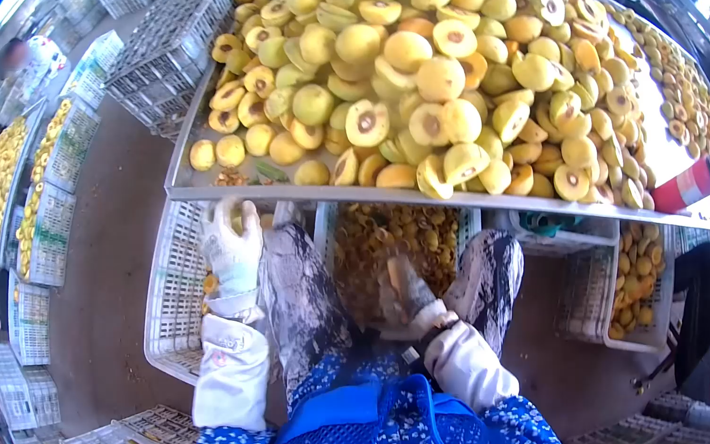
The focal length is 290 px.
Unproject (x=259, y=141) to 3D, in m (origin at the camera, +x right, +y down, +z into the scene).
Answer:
(-0.177, -0.147, 0.501)

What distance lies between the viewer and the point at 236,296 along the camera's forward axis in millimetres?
325

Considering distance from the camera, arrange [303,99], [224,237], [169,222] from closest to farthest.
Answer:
[224,237], [303,99], [169,222]

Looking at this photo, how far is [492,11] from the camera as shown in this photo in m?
0.333

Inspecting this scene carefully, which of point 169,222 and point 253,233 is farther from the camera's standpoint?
point 169,222

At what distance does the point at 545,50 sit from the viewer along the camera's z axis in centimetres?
33.5

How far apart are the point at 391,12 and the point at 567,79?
0.940 ft

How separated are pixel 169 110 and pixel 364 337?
768 millimetres

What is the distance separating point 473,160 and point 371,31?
231mm

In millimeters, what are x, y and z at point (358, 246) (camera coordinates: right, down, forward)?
(9, 61, 727)

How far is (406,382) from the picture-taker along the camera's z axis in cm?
31.3

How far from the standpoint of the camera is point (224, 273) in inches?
13.39

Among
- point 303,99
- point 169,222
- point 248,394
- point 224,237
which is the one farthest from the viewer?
point 169,222

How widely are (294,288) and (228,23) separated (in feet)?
2.290

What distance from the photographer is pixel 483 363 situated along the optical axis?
1.101 ft

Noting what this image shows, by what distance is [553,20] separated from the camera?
0.310m

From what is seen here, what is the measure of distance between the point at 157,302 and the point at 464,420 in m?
0.733

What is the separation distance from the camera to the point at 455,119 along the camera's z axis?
33.4cm

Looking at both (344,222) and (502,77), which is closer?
(502,77)

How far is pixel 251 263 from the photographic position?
0.355 m

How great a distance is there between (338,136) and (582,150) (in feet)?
1.332

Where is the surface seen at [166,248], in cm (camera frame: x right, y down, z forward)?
(-50.7, 6.5, 65.5)

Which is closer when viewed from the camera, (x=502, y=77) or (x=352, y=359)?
(x=502, y=77)
